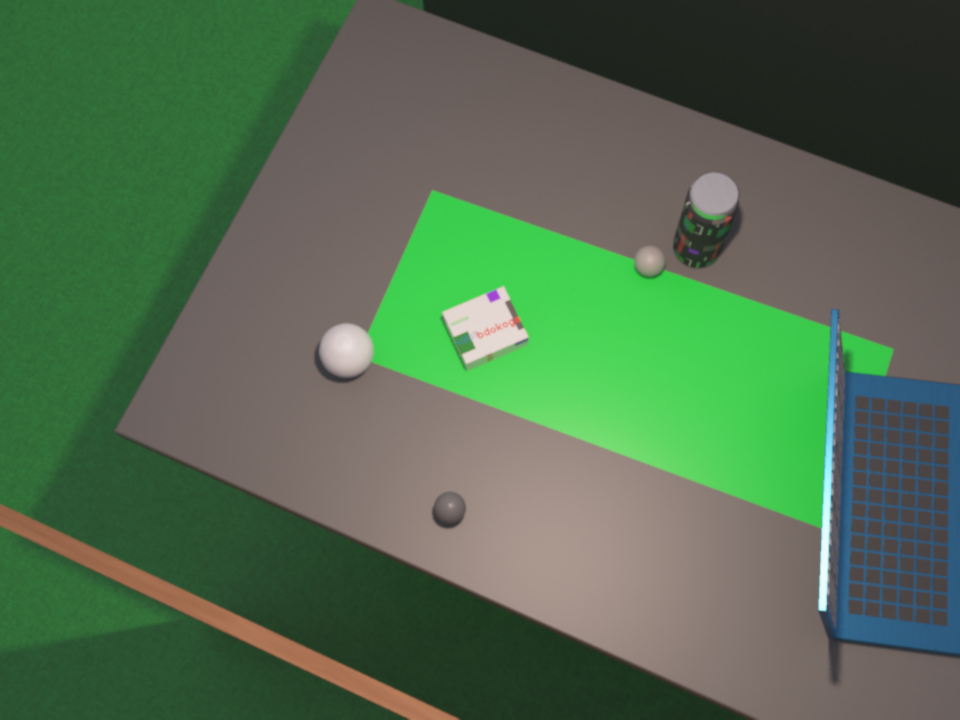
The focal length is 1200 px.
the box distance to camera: 5 feet
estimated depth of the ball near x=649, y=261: 5 feet
